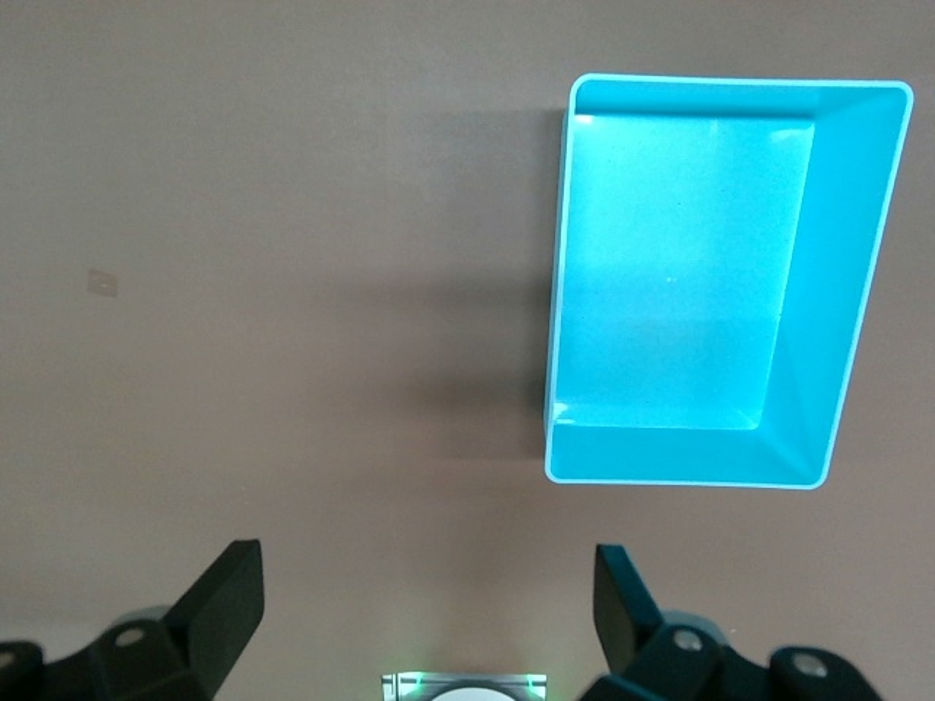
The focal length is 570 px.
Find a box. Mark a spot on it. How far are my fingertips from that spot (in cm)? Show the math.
Where the fingertips would meet: at (433, 558), depth ~ 16.4 cm
Box: at (855, 279), depth ~ 44.1 cm
Forward = object depth - fingertip depth = 44.1 - 16.4 = 27.7 cm
Right of the fingertips ~ 31.3 cm
Down from the fingertips ~ -11.7 cm
Straight-line distance = sqrt(forward**2 + right**2 + down**2) = sqrt(27.7**2 + 31.3**2 + (-11.7)**2) = 43.4 cm
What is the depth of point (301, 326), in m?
0.549
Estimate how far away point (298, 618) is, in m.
0.646
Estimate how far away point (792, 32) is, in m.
0.472
